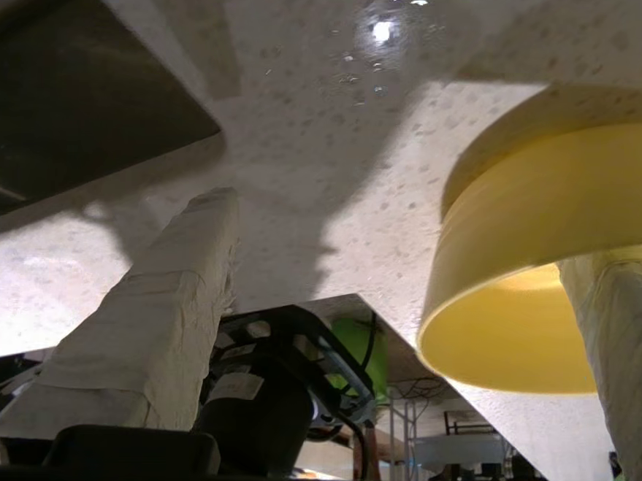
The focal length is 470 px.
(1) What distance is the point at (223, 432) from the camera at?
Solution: The point at (223, 432) is at a depth of 0.355 m.
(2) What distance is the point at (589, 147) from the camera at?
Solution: The point at (589, 147) is at a depth of 0.131 m.
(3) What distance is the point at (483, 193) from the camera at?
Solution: The point at (483, 193) is at a depth of 0.147 m.
